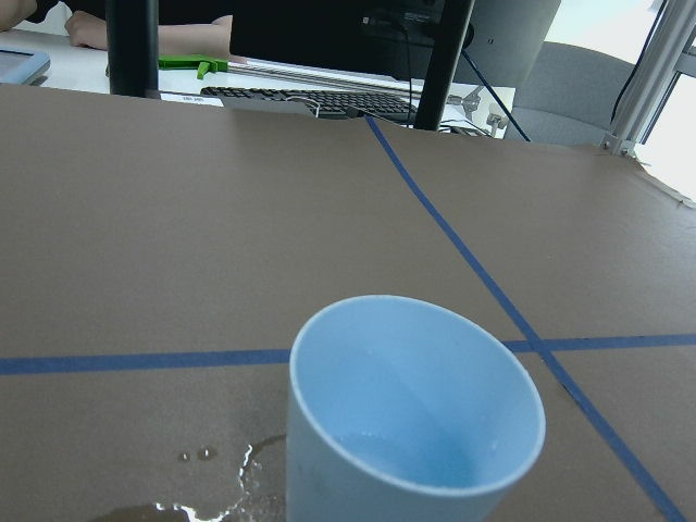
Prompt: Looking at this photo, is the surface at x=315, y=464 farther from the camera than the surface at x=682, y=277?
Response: No

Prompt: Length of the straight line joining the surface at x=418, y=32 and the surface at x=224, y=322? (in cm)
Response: 59.3 centimeters

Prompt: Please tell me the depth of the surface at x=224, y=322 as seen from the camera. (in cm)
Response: 27.4 centimeters

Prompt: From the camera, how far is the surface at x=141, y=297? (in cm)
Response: 27.7 centimeters

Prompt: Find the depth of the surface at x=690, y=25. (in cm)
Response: 62.3 centimeters

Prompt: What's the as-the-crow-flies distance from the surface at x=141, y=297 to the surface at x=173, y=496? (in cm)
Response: 12.2 centimeters

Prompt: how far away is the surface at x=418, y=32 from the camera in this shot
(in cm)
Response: 71.5 centimeters

